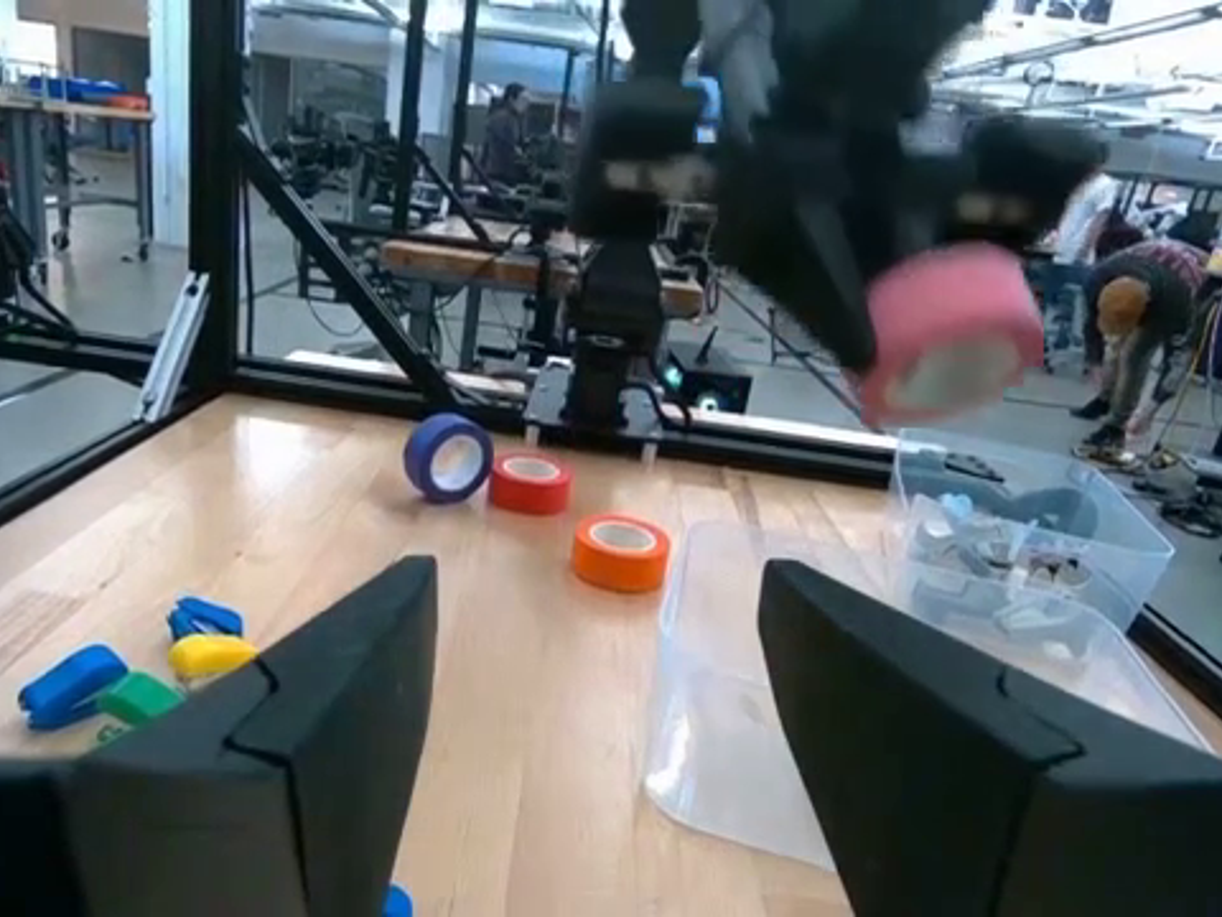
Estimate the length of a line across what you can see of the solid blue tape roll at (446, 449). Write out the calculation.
Physical span ≈ 6.0 cm
Edges: (417, 427), (476, 487)
Span in pixels = sqrt((476 - 417)^2 + (487 - 427)^2) = 84 px
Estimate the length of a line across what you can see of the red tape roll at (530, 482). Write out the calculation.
Physical span ≈ 5.8 cm
Edges: (489, 478), (568, 490)
Span in pixels = sqrt((568 - 489)^2 + (490 - 478)^2) = 80 px
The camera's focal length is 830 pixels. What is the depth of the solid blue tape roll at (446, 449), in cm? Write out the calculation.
Distance from the camera = focal length * physical span / span in pixels = 830 * 6.0 / 84 = 59.3 cm
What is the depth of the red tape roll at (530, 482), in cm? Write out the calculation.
Distance from the camera = focal length * physical span / span in pixels = 830 * 5.8 / 80 = 60.2 cm
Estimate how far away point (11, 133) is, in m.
3.48
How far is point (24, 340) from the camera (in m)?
0.78
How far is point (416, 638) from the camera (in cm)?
9.3
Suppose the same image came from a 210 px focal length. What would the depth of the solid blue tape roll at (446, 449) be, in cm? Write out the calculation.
Distance from the camera = focal length * physical span / span in pixels = 210 * 6.0 / 84 = 15.0 cm
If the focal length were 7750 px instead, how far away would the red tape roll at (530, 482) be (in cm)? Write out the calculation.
Distance from the camera = focal length * physical span / span in pixels = 7750 * 5.8 / 80 = 561.9 cm
